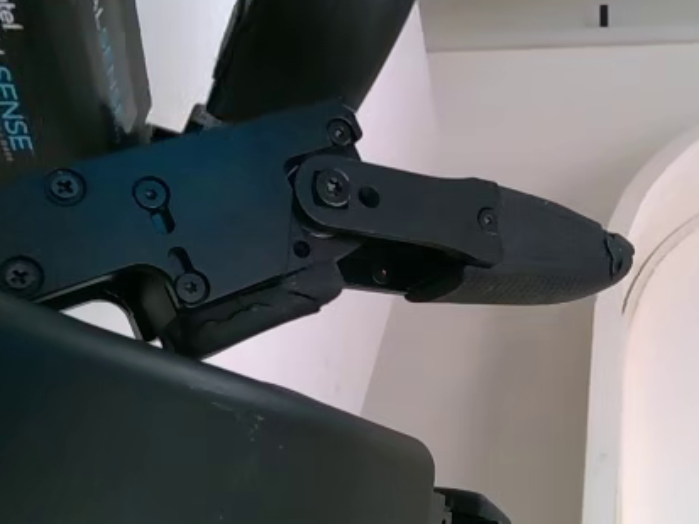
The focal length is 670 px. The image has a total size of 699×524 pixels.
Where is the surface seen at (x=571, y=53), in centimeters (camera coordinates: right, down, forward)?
(40.3, -38.0, 119.4)

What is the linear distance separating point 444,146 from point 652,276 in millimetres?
415

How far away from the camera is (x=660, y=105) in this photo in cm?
107.4

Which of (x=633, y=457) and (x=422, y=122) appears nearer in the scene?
(x=633, y=457)

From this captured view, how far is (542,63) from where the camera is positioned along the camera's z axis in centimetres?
118.8

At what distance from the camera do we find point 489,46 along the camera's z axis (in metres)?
1.243

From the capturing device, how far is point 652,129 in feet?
3.432

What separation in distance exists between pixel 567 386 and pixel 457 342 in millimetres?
162

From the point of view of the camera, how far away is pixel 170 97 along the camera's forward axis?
419 millimetres

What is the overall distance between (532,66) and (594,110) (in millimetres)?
157

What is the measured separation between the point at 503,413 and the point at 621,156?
1.518ft

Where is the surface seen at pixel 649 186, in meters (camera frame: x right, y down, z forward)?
(0.355, -0.089, 0.770)

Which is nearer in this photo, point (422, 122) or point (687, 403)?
point (687, 403)

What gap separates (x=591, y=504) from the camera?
50.9cm

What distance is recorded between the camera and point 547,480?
777 millimetres

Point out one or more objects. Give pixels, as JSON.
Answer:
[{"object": "box", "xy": [16, 39]}]

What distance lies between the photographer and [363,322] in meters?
0.864
